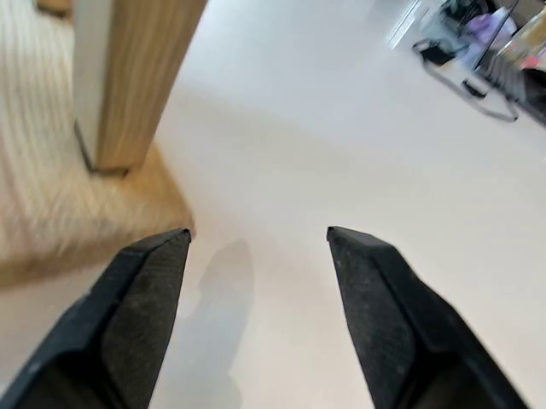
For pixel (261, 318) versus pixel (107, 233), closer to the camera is pixel (107, 233).
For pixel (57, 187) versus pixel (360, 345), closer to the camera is pixel (360, 345).
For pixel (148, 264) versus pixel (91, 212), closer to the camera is pixel (148, 264).
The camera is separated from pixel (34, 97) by 0.119 m.
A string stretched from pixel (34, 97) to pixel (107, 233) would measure 0.078 m.
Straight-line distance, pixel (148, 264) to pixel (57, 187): 0.067 m.
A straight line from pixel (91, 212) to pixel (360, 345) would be 0.109 m long.
